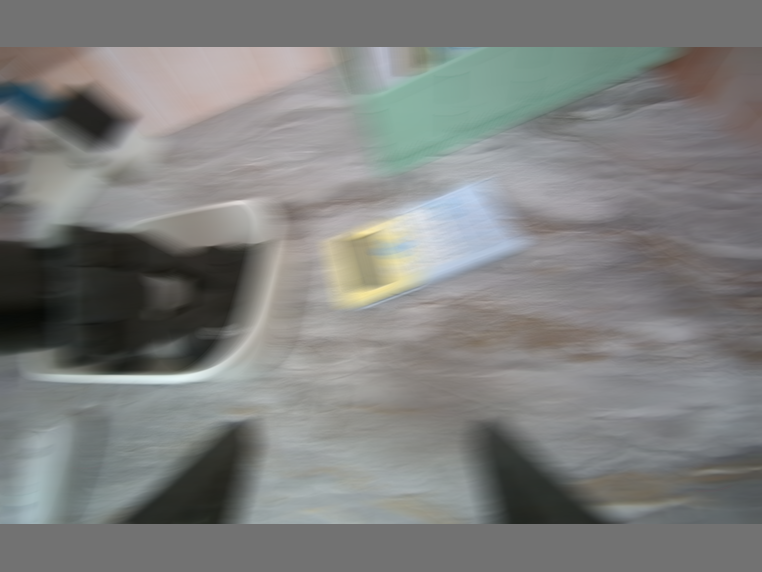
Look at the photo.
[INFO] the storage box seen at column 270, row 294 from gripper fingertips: 0.172 m
